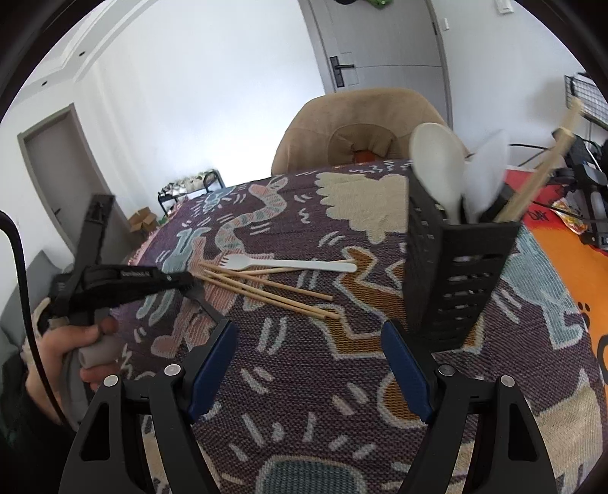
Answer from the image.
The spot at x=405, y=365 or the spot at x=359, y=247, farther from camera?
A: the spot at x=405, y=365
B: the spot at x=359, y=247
B
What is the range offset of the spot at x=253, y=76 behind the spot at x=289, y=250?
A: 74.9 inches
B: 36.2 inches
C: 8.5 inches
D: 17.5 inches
B
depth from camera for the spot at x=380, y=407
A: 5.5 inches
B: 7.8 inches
A
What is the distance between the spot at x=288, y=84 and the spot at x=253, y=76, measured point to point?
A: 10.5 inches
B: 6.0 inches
A
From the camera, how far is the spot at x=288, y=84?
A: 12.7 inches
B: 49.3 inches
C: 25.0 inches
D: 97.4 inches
B
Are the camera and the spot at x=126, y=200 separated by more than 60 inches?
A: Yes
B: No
A
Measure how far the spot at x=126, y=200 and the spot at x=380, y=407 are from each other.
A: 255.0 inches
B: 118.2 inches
B
